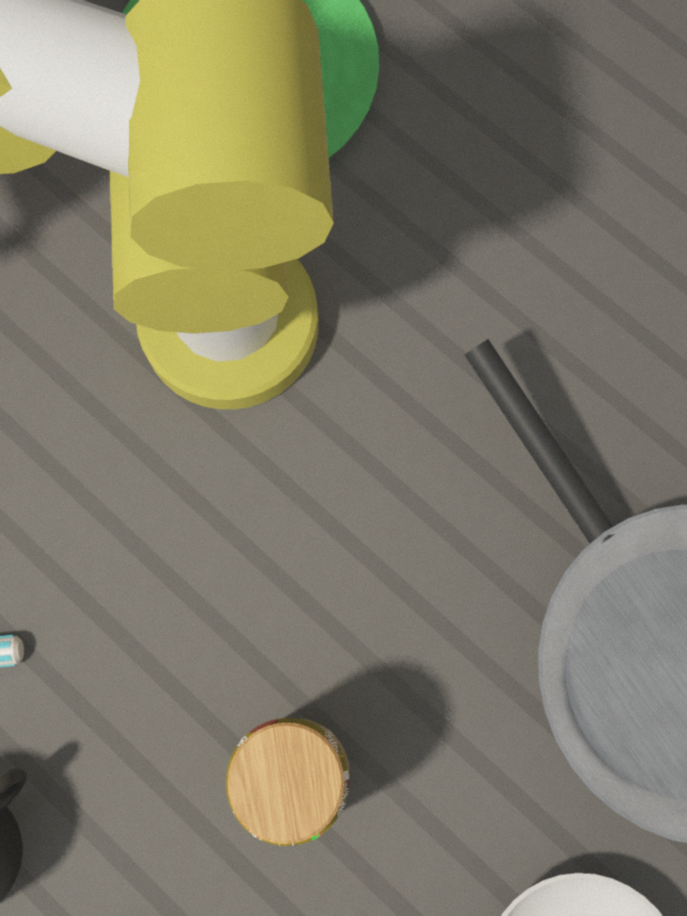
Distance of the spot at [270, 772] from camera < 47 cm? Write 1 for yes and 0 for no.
0
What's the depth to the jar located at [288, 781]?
The jar located at [288, 781] sits 68.3 cm from the camera.
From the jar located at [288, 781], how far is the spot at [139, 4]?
distance from the jar located at [288, 781] to the spot at [139, 4] is roughly 45.9 cm
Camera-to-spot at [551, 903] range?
In camera coordinates, the spot at [551, 903] has a depth of 78.2 cm.
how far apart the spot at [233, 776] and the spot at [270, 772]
The Euclidean distance from the spot at [233, 776] to the spot at [270, 772] measures 2.3 cm.
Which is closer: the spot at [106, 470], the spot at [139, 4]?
When the spot at [106, 470] and the spot at [139, 4] are compared by distance to the camera, the closer is the spot at [139, 4].
